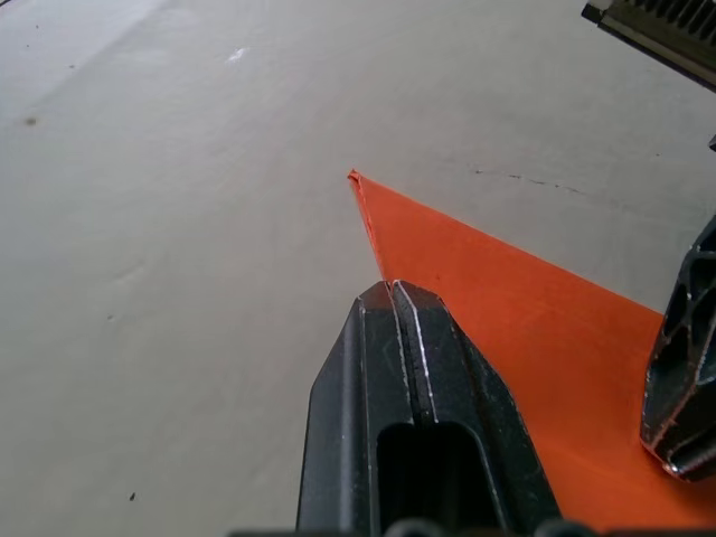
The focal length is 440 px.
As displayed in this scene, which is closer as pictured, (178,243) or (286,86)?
(178,243)

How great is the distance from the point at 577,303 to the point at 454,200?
1.65 inches

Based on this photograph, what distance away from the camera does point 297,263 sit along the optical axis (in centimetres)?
11.2

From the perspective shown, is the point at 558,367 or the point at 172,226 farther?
the point at 172,226

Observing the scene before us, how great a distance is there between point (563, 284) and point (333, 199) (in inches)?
2.56

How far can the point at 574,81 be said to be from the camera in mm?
154

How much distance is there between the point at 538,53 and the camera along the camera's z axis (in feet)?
0.532

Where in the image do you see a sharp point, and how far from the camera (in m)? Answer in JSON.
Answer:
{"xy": [356, 177], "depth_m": 0.129}

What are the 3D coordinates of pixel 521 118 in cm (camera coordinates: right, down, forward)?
(5.3, -4.9, 14.3)

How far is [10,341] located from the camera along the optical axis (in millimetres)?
101

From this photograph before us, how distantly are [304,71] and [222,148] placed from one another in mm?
46

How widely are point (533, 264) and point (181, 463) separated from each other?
9.5 centimetres

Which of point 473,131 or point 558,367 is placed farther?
point 473,131

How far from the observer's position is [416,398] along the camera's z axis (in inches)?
2.41

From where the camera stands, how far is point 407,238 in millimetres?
118

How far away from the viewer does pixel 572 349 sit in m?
0.101

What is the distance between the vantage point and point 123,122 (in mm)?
141

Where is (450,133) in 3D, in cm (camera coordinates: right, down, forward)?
(2.9, -4.2, 13.9)
